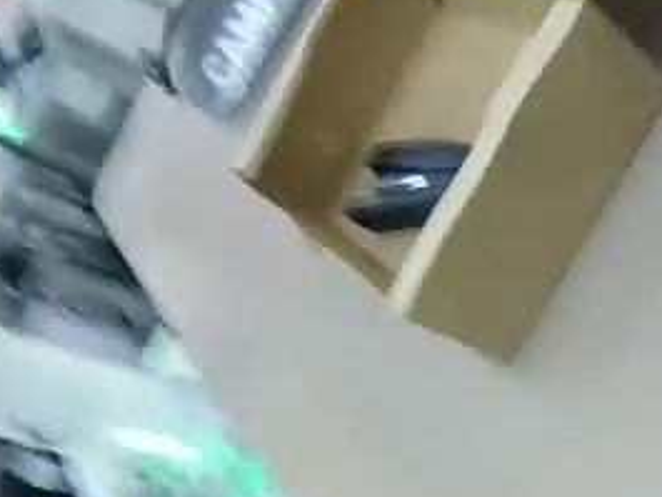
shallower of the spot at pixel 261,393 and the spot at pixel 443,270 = The spot at pixel 443,270.
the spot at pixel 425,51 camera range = 65.5 centimeters.
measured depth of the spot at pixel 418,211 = 57.1 centimeters.
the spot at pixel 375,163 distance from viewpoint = 60.9 centimeters.
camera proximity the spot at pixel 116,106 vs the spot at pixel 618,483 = The spot at pixel 618,483.
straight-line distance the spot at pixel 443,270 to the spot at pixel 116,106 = 236.0 centimeters.
